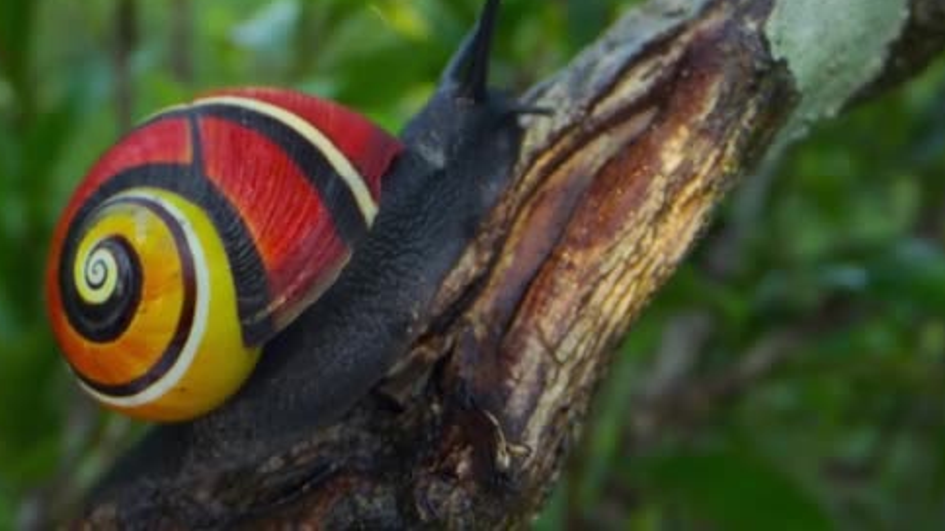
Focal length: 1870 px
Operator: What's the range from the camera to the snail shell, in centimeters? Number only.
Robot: 11
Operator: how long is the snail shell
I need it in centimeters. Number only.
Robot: 2
